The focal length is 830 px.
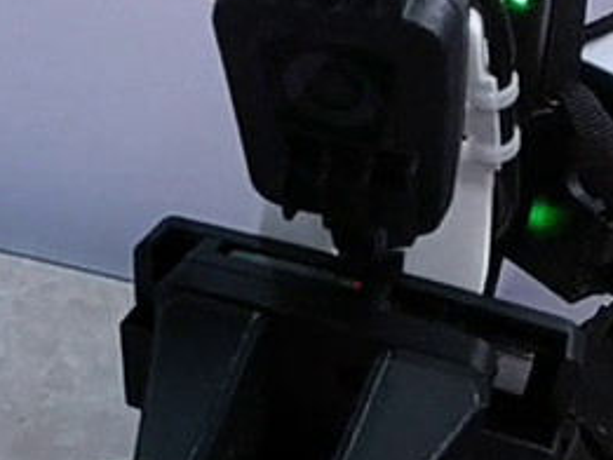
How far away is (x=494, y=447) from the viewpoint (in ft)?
0.578

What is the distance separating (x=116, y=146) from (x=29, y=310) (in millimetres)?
174

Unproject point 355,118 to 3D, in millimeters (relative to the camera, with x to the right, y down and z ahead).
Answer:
(9, -21, 154)

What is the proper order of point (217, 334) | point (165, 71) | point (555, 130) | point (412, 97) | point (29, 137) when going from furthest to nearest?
point (29, 137), point (165, 71), point (555, 130), point (217, 334), point (412, 97)

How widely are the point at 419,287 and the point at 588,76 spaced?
15.4 centimetres

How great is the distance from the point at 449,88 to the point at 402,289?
53mm

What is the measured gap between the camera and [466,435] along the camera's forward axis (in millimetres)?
154

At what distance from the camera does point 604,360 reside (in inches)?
17.06

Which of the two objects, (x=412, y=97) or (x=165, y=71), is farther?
(x=165, y=71)

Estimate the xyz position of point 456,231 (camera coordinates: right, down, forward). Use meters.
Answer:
(0.036, 0.000, 0.200)

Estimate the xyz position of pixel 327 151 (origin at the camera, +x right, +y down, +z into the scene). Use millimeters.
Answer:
(4, -16, 164)

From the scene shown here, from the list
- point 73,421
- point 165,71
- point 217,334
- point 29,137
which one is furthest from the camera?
point 29,137

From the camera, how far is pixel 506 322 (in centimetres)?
17.8

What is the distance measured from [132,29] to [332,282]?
1.771ft

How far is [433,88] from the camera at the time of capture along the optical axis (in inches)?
5.67

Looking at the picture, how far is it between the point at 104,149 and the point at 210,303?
22.75 inches

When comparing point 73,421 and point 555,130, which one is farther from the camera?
point 73,421

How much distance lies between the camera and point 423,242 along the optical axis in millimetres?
198

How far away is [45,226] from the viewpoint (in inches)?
30.58

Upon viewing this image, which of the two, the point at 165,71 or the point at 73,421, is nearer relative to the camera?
the point at 73,421

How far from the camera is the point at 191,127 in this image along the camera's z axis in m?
0.698

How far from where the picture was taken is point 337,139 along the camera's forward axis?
16.0 centimetres
